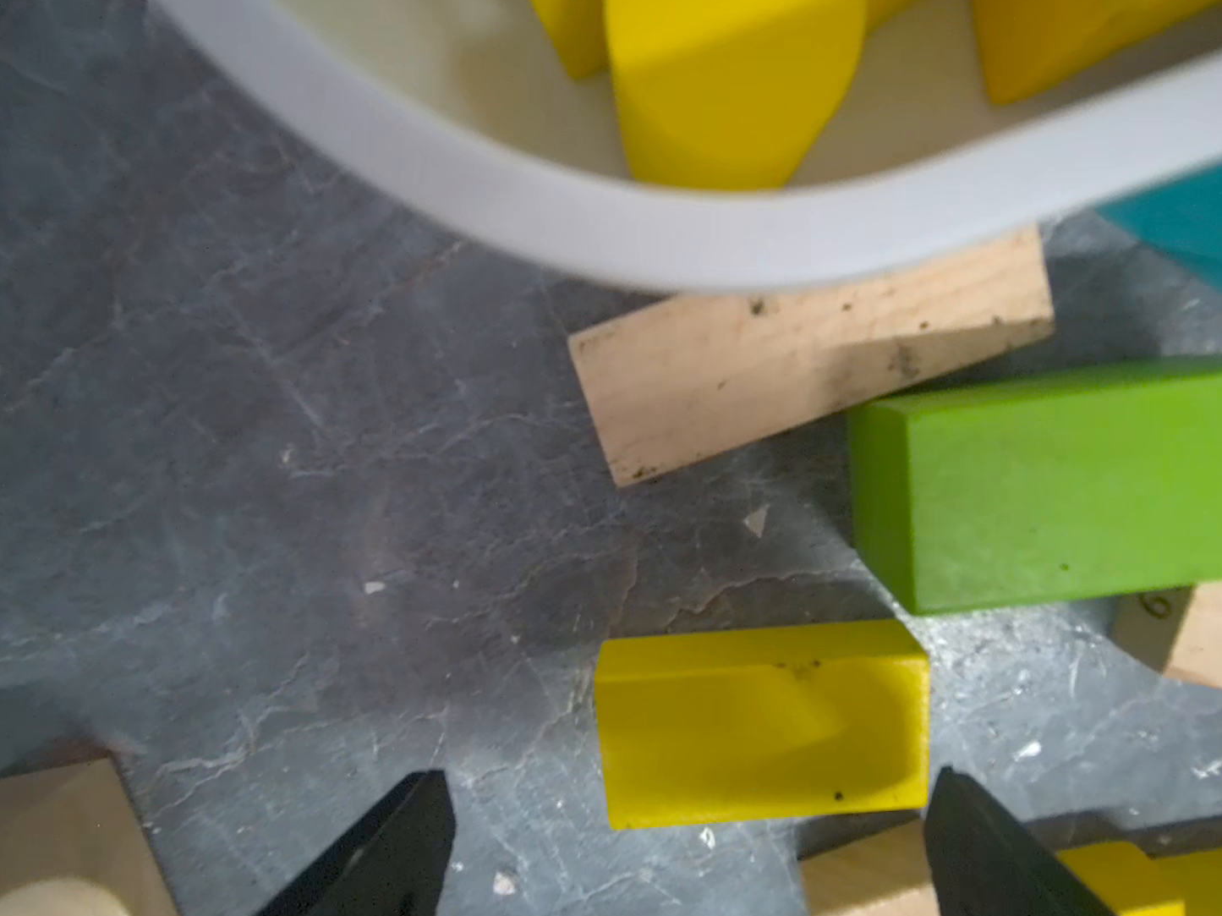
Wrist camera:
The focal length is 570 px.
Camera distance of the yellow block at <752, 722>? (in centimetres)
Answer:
9.9 cm
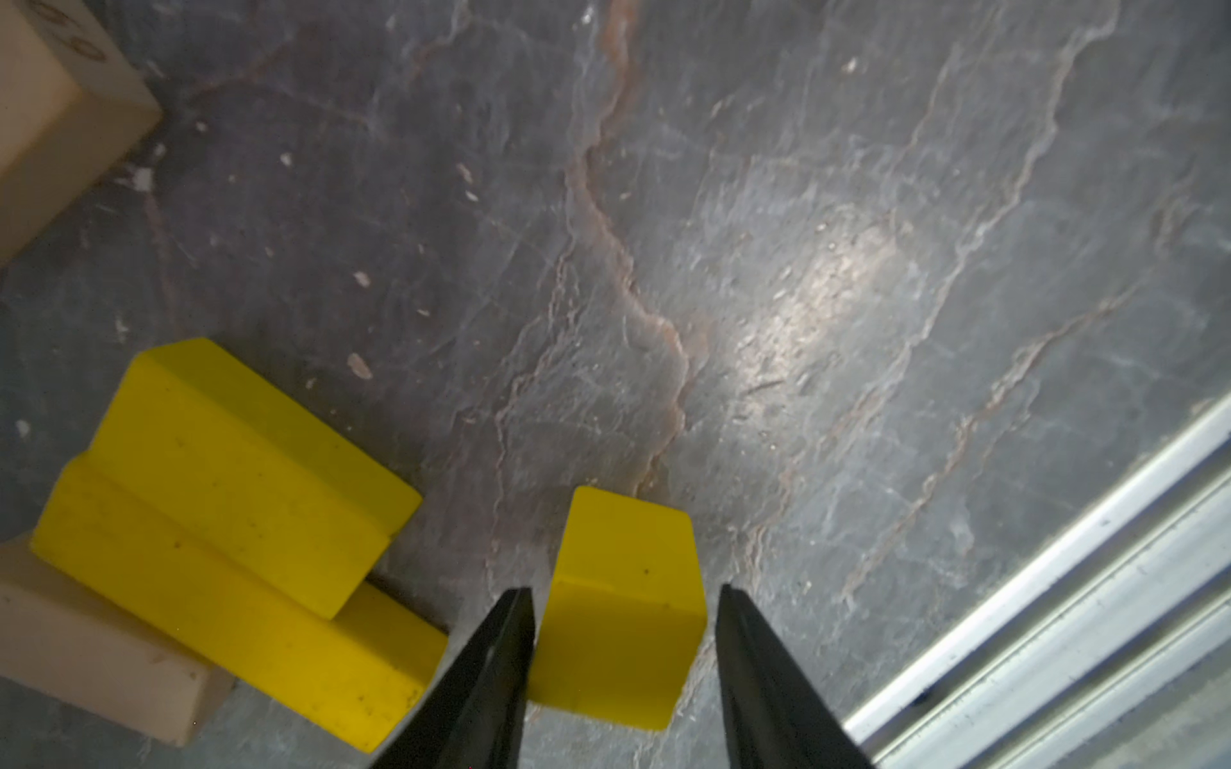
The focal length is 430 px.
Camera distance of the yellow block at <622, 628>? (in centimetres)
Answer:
7.9 cm
